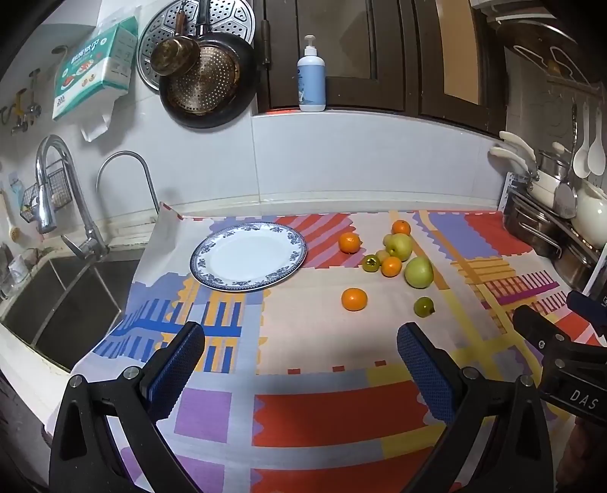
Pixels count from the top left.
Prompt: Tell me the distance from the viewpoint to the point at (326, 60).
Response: 402 millimetres or so.

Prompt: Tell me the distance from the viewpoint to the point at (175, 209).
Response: 532 millimetres or so.

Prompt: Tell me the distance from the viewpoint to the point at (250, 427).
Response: 183 millimetres or so.

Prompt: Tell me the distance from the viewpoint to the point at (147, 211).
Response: 528 millimetres or so.

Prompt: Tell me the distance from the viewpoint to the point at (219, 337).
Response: 279 millimetres or so.

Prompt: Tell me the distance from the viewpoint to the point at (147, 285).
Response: 381 millimetres or so.

